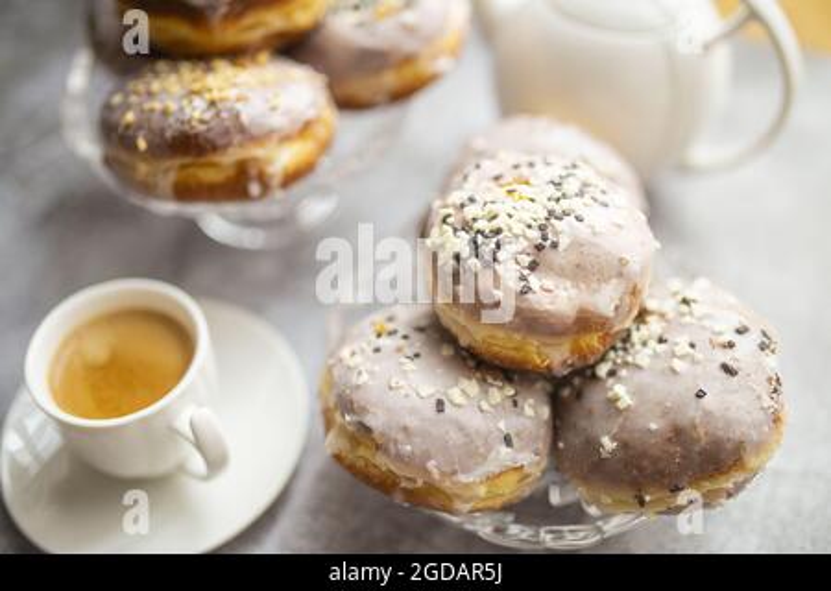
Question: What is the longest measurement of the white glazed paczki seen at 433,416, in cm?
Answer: about 9 cm

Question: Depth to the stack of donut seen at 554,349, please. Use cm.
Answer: about 48 cm

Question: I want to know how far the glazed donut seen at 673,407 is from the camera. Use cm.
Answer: about 48 cm

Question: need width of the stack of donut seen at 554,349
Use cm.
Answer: about 15 cm

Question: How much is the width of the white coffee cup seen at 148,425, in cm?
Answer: about 8 cm

